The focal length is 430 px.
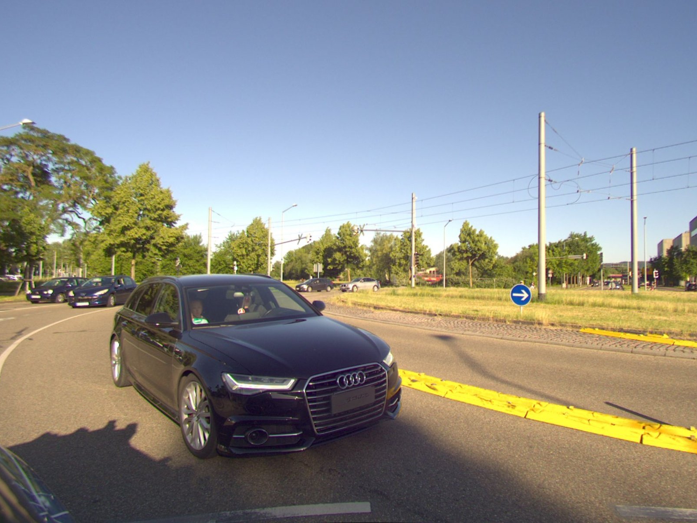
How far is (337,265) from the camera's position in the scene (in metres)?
61.2

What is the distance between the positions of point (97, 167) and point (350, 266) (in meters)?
32.8

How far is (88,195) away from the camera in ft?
140

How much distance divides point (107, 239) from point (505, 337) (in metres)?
37.5

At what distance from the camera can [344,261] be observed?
199 ft

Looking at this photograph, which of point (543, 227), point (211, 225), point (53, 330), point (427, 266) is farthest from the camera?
point (427, 266)

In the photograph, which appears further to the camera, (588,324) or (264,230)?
(264,230)

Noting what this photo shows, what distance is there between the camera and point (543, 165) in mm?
19707

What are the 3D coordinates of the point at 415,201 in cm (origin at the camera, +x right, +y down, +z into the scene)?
(611, -532, 3903)

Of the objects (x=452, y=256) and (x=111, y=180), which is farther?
(x=452, y=256)

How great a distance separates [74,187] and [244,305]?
3870cm

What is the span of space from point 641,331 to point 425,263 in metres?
57.3

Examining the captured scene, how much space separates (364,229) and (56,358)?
3565 cm

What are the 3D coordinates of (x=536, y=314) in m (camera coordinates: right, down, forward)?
(6.16, 1.67, 13.91)

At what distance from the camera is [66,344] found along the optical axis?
413 inches

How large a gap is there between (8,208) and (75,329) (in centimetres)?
3223

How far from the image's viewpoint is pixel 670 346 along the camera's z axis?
310 inches

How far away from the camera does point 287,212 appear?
54277mm

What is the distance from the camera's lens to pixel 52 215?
37.0 metres

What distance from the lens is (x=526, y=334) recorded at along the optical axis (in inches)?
388

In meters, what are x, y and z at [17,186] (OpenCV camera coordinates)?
(-29.43, -6.47, 40.24)

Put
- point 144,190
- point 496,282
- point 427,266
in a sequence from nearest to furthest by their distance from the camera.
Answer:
point 144,190, point 427,266, point 496,282

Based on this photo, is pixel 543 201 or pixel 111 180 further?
pixel 111 180
